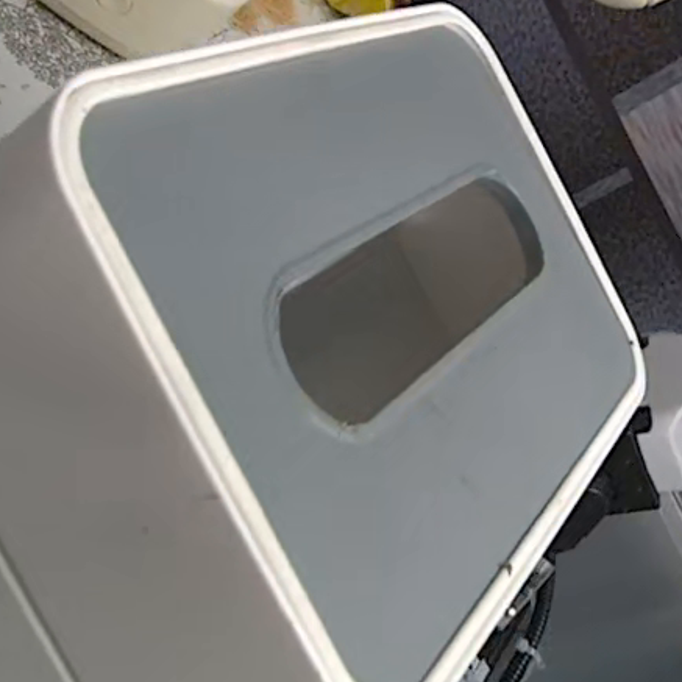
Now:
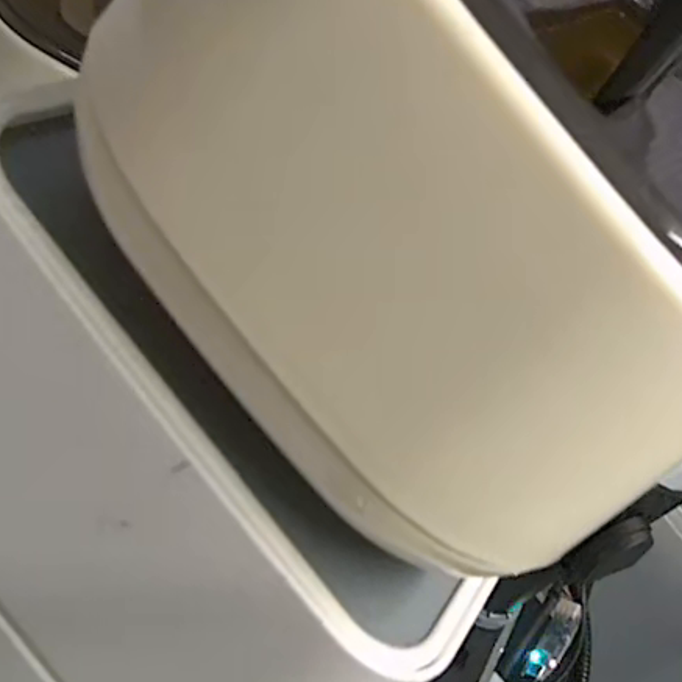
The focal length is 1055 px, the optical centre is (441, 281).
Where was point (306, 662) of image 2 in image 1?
out of view
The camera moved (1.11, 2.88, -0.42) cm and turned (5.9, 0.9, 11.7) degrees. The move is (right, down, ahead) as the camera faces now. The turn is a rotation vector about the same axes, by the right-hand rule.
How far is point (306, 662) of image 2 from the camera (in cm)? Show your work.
Match in image 1: out of view, so can't triangulate
Estimated depth ≈ 17.2 cm
